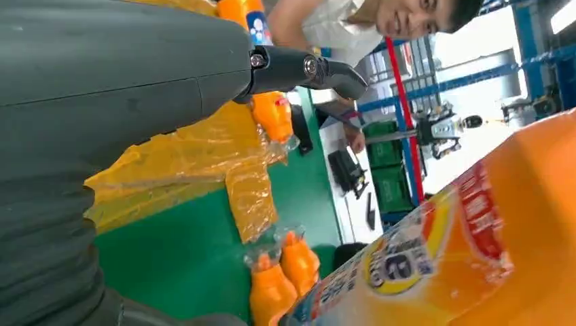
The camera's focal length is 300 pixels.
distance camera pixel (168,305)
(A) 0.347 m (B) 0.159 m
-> (A) 0.347 m
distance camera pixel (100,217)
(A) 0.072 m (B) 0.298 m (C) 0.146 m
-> (B) 0.298 m
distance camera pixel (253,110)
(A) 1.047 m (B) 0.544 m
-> (B) 0.544 m
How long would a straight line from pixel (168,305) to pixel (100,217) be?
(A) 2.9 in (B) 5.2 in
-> (B) 5.2 in
